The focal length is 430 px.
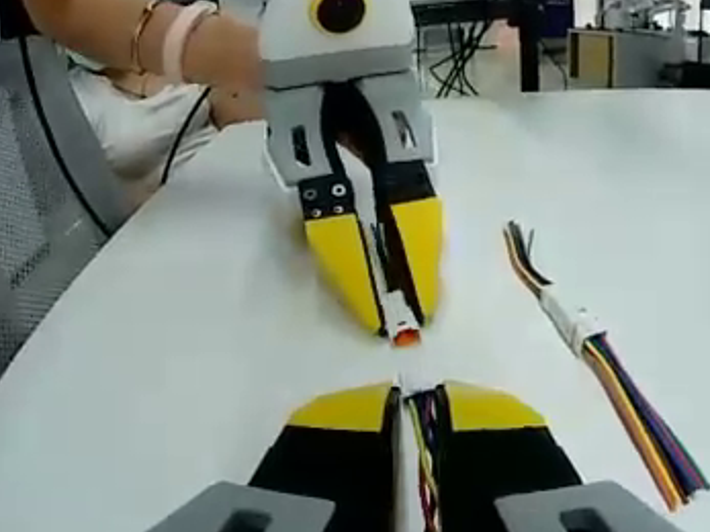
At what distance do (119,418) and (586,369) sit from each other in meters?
0.165

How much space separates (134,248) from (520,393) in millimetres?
238

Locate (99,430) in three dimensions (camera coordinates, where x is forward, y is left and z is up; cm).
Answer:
(13.0, 9.3, -6.3)

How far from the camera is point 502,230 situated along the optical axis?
222mm

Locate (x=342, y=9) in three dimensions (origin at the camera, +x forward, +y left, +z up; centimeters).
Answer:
(16.9, 0.8, 11.4)

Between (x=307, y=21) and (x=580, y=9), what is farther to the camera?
(x=580, y=9)

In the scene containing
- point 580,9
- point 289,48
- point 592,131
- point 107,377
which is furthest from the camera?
point 580,9

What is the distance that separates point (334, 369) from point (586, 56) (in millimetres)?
5070

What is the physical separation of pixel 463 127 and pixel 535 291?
28.2cm

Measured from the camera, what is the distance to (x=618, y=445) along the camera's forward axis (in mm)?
102

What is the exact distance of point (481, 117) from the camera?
440 millimetres

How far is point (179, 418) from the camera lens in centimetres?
13.7

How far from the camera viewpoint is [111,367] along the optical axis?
16.0cm

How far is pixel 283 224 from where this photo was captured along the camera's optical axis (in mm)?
261

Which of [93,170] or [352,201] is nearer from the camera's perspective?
[352,201]

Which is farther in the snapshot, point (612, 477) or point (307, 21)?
point (307, 21)

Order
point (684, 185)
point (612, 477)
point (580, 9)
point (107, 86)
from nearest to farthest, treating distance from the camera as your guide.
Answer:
1. point (612, 477)
2. point (684, 185)
3. point (107, 86)
4. point (580, 9)

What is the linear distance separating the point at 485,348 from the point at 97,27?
1.201ft

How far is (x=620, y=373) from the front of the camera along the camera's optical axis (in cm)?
11.9

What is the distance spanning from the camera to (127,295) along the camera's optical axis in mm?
207

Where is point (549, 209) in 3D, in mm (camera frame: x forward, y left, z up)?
(234, -113, 31)

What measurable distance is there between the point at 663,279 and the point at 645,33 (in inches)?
195.80

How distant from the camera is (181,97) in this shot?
2.525 feet
